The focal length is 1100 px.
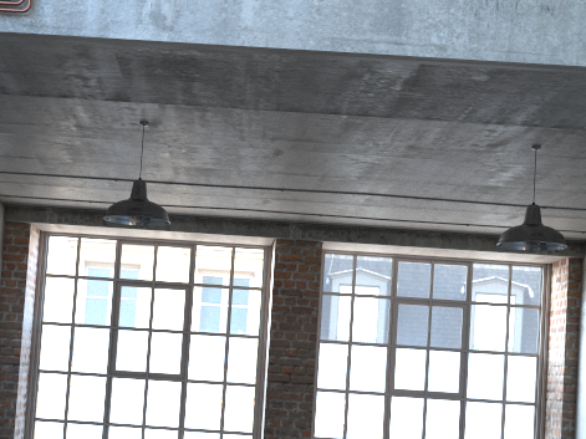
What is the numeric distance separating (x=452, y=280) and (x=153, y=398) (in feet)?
13.1

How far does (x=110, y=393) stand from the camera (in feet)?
44.1

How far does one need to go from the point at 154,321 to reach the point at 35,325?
148 cm

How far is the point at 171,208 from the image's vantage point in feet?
40.9

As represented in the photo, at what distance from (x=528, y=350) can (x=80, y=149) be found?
22.4 feet

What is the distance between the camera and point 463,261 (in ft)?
45.8

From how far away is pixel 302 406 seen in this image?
12.8 metres

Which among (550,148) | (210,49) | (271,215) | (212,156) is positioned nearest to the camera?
(210,49)

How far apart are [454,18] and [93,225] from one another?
8.64 m

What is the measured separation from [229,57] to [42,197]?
764 cm

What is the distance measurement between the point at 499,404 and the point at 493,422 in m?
0.23

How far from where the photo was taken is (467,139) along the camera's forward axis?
27.6ft

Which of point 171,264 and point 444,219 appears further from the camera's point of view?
point 171,264

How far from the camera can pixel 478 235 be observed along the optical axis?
1315 cm

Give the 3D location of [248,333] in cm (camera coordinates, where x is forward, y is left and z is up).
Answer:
(1368, 56, -143)

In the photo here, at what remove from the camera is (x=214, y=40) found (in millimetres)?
4768

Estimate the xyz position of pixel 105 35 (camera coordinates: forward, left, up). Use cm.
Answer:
(474, 81, 79)

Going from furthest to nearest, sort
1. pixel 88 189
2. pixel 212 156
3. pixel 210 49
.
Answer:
1. pixel 88 189
2. pixel 212 156
3. pixel 210 49

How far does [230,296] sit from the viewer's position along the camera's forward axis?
13.7m

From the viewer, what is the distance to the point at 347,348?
14.4 m

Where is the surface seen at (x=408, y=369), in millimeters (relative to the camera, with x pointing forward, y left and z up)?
(13745, -1429, -1870)

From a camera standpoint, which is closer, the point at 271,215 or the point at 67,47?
the point at 67,47

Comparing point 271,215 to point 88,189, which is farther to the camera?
point 271,215
